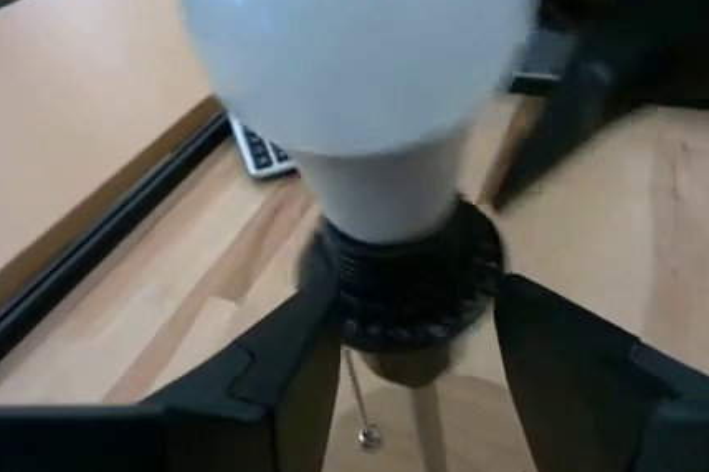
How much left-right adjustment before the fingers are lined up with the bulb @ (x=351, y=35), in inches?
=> left: 0.5
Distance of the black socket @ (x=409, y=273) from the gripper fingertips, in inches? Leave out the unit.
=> 0.3
